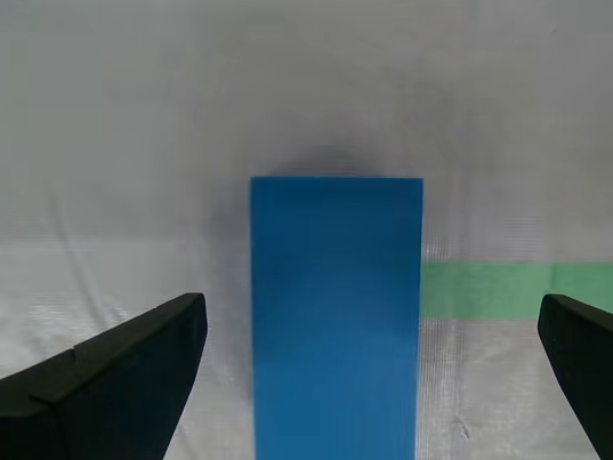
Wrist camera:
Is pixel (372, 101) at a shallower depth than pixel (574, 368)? nope
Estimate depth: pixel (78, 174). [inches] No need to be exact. 5 inches
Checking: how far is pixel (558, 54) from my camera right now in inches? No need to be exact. 5 inches
